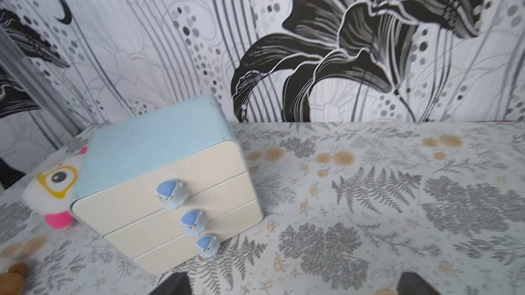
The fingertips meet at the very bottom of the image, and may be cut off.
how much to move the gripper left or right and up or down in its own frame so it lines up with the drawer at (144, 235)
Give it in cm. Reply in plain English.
The alignment correction needed for the drawer at (144, 235) in the end effector's frame is 18.4 cm left and 11.4 cm down.
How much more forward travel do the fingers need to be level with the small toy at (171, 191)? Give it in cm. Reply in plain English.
Looking down the gripper's axis, the fingertips are behind the small toy at (171, 191) by 13.3 cm.
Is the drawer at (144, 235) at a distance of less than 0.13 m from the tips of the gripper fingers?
no
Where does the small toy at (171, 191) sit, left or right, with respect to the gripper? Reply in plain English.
The lateral correction needed for the small toy at (171, 191) is to the left.
